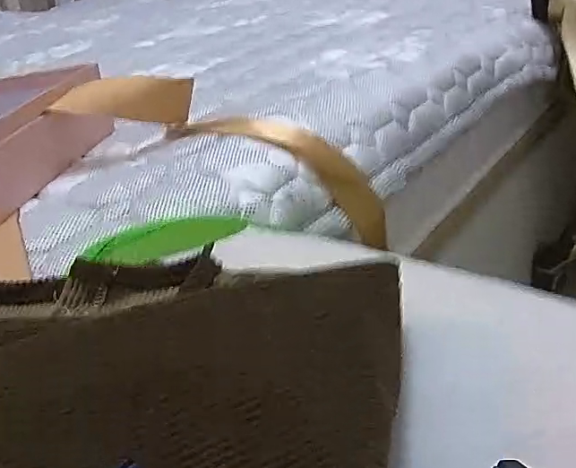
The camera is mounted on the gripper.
Operator: Tell me the distance between the camera and the spot at pixel x=179, y=32. Answer in a sentence.
Robot: The depth is 1.014 metres.
Operator: Is it more than 0.3 metres from the camera to the spot at pixel x=401, y=162? Write 1 for yes and 0 for no.
Robot: 1
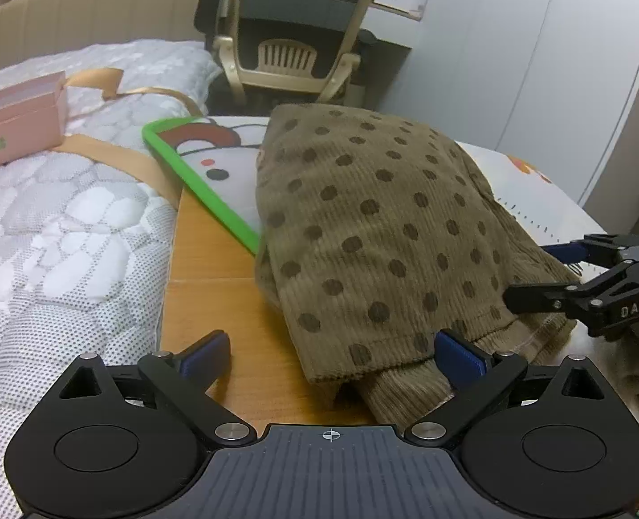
Operator: Tell me the distance between the camera and the spot at pixel x=139, y=218. Answer in a sentence.
Robot: The depth is 0.231 metres.
Operator: Is it more than 0.09 metres from the camera to the spot at pixel x=364, y=157? Write 1 for yes and 0 for no.
Robot: 1
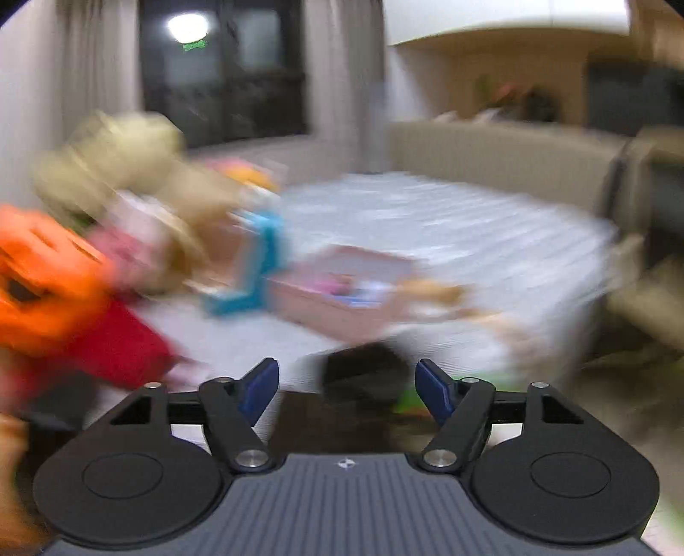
Operator: Tell me the distance between the camera and the spot at pixel x=211, y=357. Answer in a sentence.
Robot: The depth is 0.467 metres.
Operator: Is it more than 0.5 metres from the camera to the spot at pixel x=542, y=192? Write 1 for yes and 0 for no.
Robot: 1
